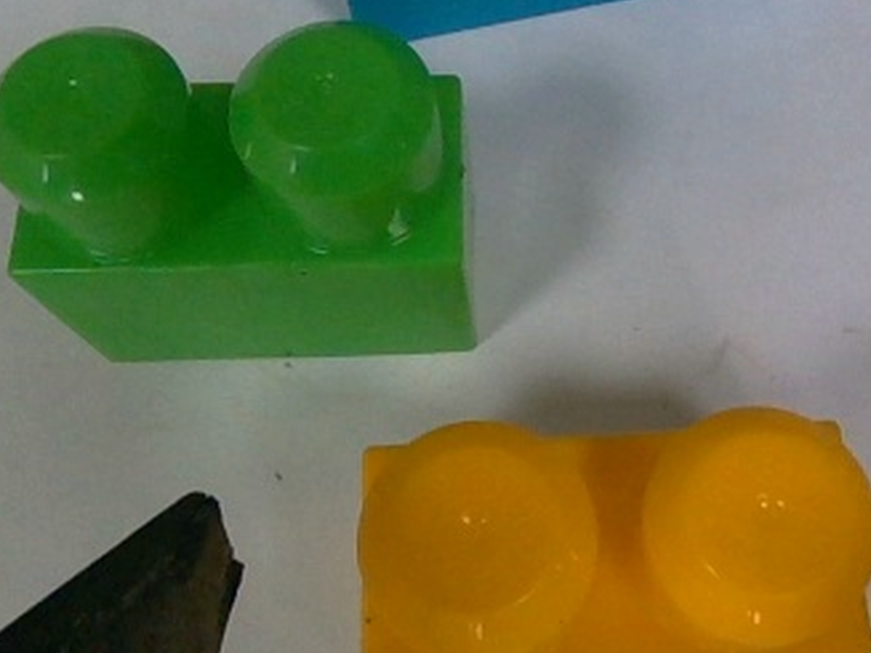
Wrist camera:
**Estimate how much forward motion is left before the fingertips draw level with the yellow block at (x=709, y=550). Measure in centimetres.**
roughly 1.0cm

